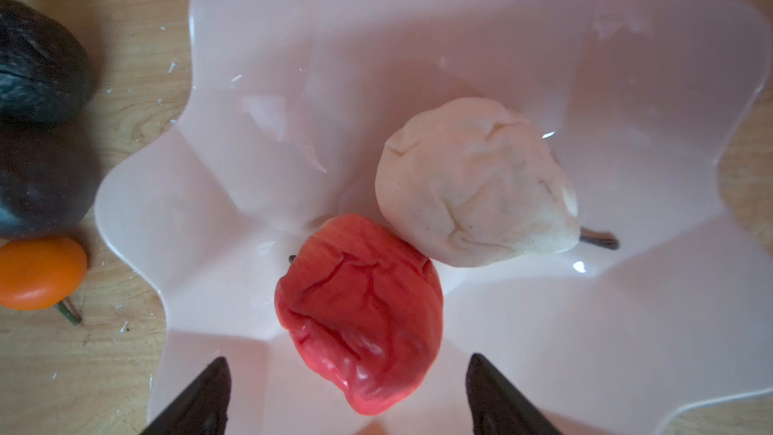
1. To push the wrinkled red apple seen at (358, 312) closer to the creased cream pear seen at (475, 186), which way in the camera image should the gripper shove it, left or right?
right
2. Suppose the creased cream pear seen at (475, 186) leans over sideways onto the wrinkled red apple seen at (358, 312). Which side of the creased cream pear seen at (475, 186) should be propped, right or left, camera's view?
left
